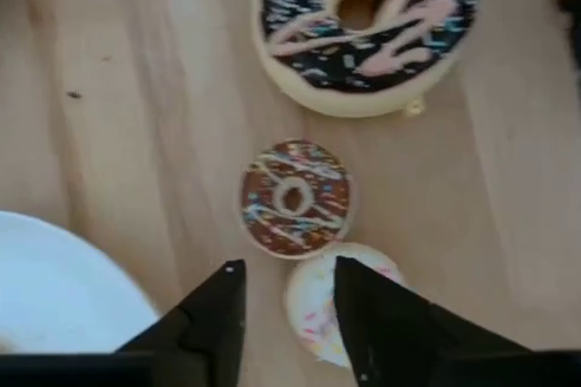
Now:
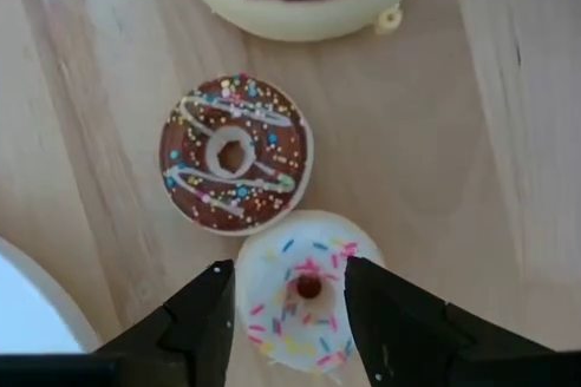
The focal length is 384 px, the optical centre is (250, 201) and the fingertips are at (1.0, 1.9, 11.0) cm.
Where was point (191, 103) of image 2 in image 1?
[267, 159]
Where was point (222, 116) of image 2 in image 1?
[289, 169]
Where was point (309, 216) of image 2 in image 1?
[350, 247]
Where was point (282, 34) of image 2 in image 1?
[337, 113]
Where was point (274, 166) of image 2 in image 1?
[328, 209]
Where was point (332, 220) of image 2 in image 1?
[366, 250]
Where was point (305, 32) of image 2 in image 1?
[353, 112]
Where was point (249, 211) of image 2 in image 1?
[307, 241]
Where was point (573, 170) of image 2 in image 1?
[551, 221]
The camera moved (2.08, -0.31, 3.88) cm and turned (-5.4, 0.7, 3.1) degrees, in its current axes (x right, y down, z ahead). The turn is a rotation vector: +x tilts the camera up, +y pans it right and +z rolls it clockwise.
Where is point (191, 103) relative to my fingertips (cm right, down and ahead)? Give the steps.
Match in image 1: (267, 159)
Lens distortion: small
Corrected for the turn = (267, 159) rotated by (5.4, -0.7, -3.1) degrees = (259, 121)
Disparity in x = 259 - 191 = 68 px
Pixels from centre = 259 - 250 = 9 px
Depth = (focal length * move right - pixels from centre * move ahead) / disparity = (384 * 2.08 - 9 * 3.88) / 68 = (798.72 - 34.92) / 68 = 763.8 / 68 = 11.2 cm
Right of the camera = (x - centre x) * depth / focal length = (191 - 250) * 11.2 / 384 = -1.7 cm
Down from the camera = (y - centre y) * depth / focal length = (103 - 201) * 11.2 / 384 = -2.9 cm
Offset = (right, down, depth) - fingertips = (-1.7, -2.9, 11.2) - (1.0, 1.9, 11.0) = (-2.7, -4.8, 0.2) cm
Would the fingertips close on that exact spot? no
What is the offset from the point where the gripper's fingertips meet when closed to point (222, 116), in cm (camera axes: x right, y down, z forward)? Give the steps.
Match in image 1: (289, 169)
Lens distortion: small
Corrected for the turn = (289, 169) rotated by (5.4, -0.7, -3.1) degrees = (282, 130)
Disparity in x = 282 - 222 = 60 px
Pixels from centre = 282 - 250 = 32 px
Depth = (focal length * move right - pixels from centre * move ahead) / disparity = (384 * 2.08 - 32 * 3.88) / 60 = (798.72 - 124.16) / 60 = 674.56 / 60 = 11.2 cm
Right of the camera = (x - centre x) * depth / focal length = (222 - 250) * 11.2 / 384 = -0.8 cm
Down from the camera = (y - centre y) * depth / focal length = (116 - 201) * 11.2 / 384 = -2.5 cm
Offset = (right, down, depth) - fingertips = (-0.8, -2.5, 11.2) - (1.0, 1.9, 11.0) = (-1.8, -4.4, 0.2) cm
Would the fingertips close on that exact spot? no
